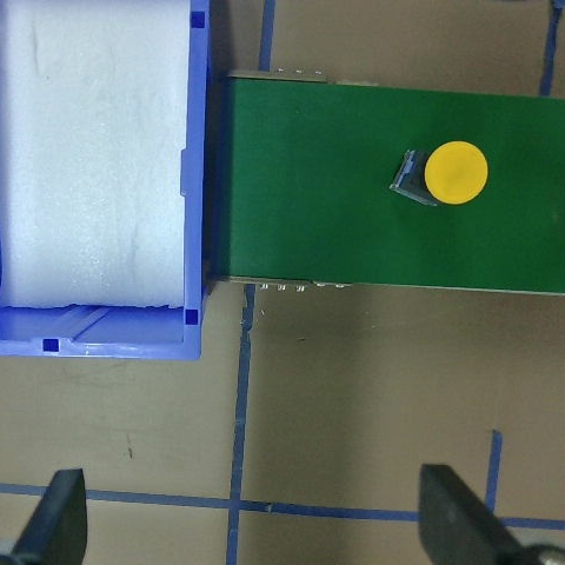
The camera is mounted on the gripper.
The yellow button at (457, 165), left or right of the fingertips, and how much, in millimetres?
I'd say 167 millimetres to the right.
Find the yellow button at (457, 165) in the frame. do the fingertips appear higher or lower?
In the frame, the fingertips appear lower than the yellow button at (457, 165).
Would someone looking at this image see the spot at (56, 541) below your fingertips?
Yes.
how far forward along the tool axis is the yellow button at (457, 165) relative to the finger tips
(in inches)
9.5 inches or so.
